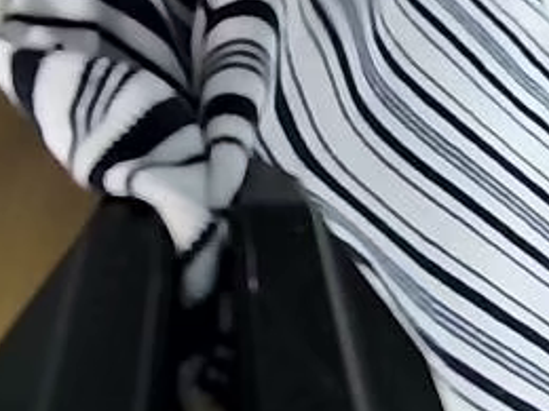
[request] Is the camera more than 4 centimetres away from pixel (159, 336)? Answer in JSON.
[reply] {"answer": true}
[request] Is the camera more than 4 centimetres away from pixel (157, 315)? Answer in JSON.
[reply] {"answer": true}
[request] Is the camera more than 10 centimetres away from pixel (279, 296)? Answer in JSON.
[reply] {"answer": false}
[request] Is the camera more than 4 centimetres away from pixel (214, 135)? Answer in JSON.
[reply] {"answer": true}
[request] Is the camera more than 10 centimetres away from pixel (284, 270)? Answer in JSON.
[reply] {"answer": false}
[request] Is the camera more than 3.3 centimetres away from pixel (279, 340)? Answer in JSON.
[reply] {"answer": true}
